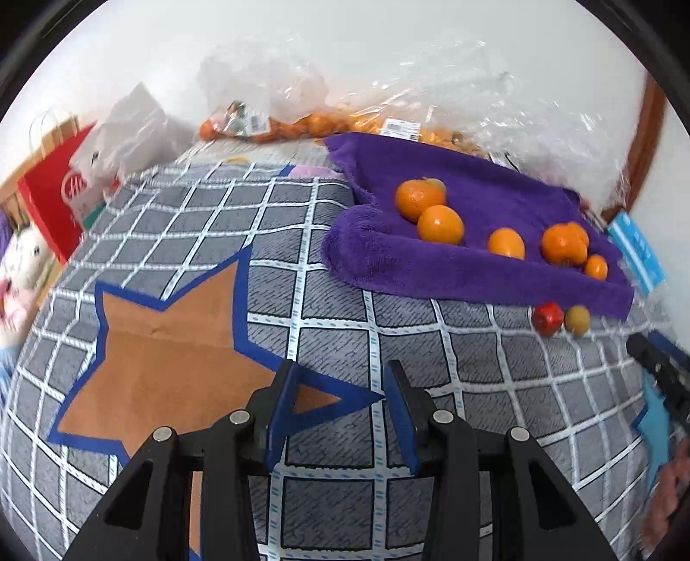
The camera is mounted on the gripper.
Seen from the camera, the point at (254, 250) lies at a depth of 16.9cm.
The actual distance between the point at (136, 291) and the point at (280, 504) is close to 15.4cm.
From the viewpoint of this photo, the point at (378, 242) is 13.7cm away.
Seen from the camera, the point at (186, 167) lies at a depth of 25.0cm.
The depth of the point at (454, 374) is 12.7cm.
